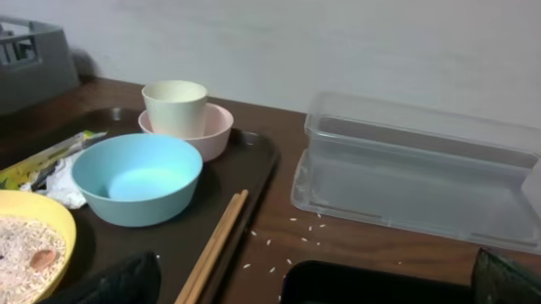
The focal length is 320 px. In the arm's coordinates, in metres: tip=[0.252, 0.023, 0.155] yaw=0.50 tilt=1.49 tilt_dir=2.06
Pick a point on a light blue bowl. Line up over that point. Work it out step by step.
Light blue bowl: pixel (135, 172)
Where the gripper would land: below the picture
Error right in the picture ≈ -0.186 m
Error up in the picture ≈ 0.239 m
Picture right, in the arm's axes = (cos(yaw), sin(yaw)) = (cos(0.50), sin(0.50)) = (0.878, 0.479)
Picture up, in the arm's axes = (-sin(yaw), cos(yaw)) = (-0.479, 0.878)
Move = error right * picture right + error up * picture up = -0.186 * (0.878, 0.479) + 0.239 * (-0.479, 0.878) = (-0.278, 0.121) m
New position = tip + move = (0.252, 0.023) + (-0.278, 0.121) = (-0.026, 0.144) m
Distance to move = sqrt((-0.278)^2 + 0.121^2) = 0.303 m
Lined up to begin with (within 0.02 m)? 0.303 >= 0.02, so no
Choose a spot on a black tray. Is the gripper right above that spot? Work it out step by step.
Black tray: pixel (240, 170)
Where the gripper would land: below the picture
Error right in the picture ≈ -0.078 m
Error up in the picture ≈ 0.292 m
Picture right, in the arm's axes = (cos(yaw), sin(yaw)) = (cos(0.50), sin(0.50)) = (0.878, 0.479)
Picture up, in the arm's axes = (-sin(yaw), cos(yaw)) = (-0.479, 0.878)
Move = error right * picture right + error up * picture up = -0.078 * (0.878, 0.479) + 0.292 * (-0.479, 0.878) = (-0.208, 0.219) m
New position = tip + move = (0.252, 0.023) + (-0.208, 0.219) = (0.044, 0.242) m
Distance to move = sqrt((-0.208)^2 + 0.219^2) = 0.302 m
Lined up (within 0.02 m)? 0.302 >= 0.02, so no
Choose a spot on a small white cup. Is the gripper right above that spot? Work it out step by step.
Small white cup: pixel (172, 93)
Where the gripper would land: below the picture
Error right in the picture ≈ -0.173 m
Error up in the picture ≈ 0.333 m
Picture right, in the arm's axes = (cos(yaw), sin(yaw)) = (cos(0.50), sin(0.50)) = (0.878, 0.479)
Picture up, in the arm's axes = (-sin(yaw), cos(yaw)) = (-0.479, 0.878)
Move = error right * picture right + error up * picture up = -0.173 * (0.878, 0.479) + 0.333 * (-0.479, 0.878) = (-0.311, 0.210) m
New position = tip + move = (0.252, 0.023) + (-0.311, 0.210) = (-0.059, 0.233) m
Distance to move = sqrt((-0.311)^2 + 0.210^2) = 0.375 m
Lined up (within 0.02 m)? 0.375 >= 0.02, so no
